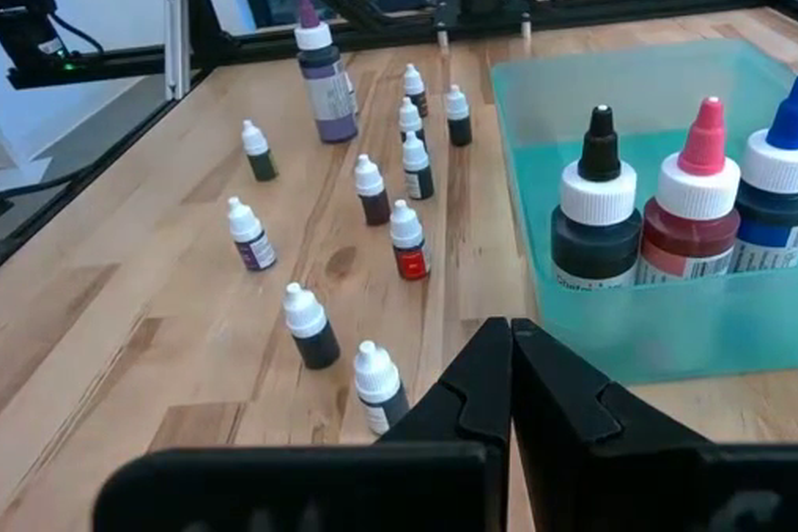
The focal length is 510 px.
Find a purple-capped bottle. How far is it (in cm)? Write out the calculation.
Pixel: (328, 84)
Opposite edges: (303, 72), (341, 62)
Apparent span = √((341 - 303)² + (72 - 62)²) = 39 px
Physical span ≈ 3.2 cm
Distance from the camera = focal length × physical span / apparent span = 510 × 3.2 / 39 = 41.8 cm
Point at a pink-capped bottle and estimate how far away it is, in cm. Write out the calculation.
Pixel: (693, 217)
Opposite edges: (685, 277), (703, 99)
Apparent span = √((703 - 685)² + (277 - 99)²) = 179 px
Physical span ≈ 6.5 cm
Distance from the camera = focal length × physical span / apparent span = 510 × 6.5 / 179 = 18.5 cm
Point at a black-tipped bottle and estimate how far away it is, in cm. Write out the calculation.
Pixel: (594, 217)
Opposite edges: (561, 198), (633, 198)
Apparent span = 633 - 561 = 72 px
Physical span ≈ 2.6 cm
Distance from the camera = focal length × physical span / apparent span = 510 × 2.6 / 72 = 18.4 cm
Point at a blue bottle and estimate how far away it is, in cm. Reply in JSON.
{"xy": [787, 151], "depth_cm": 18.8}
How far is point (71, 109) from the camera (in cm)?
254.0
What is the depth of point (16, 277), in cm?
33.9
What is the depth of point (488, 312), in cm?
27.2
